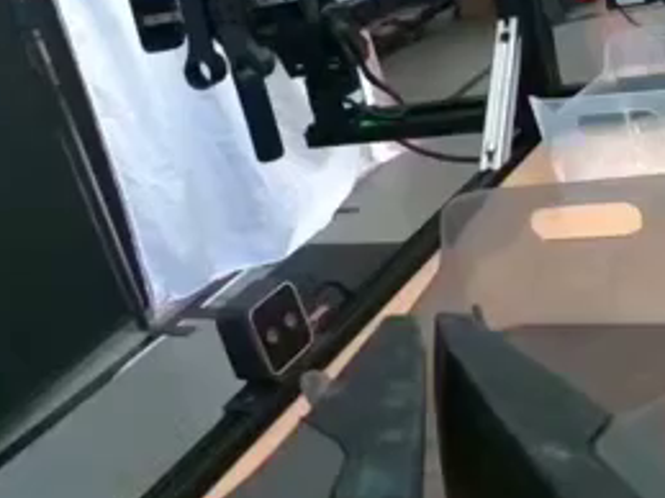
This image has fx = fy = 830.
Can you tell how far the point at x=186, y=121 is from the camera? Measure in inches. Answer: Maybe 120.6 in.
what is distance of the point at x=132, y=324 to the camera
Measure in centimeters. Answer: That's 280.4 cm.
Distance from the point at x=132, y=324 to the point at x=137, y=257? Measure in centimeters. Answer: 22.7 cm
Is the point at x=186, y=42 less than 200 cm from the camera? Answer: yes
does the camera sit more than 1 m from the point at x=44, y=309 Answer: yes
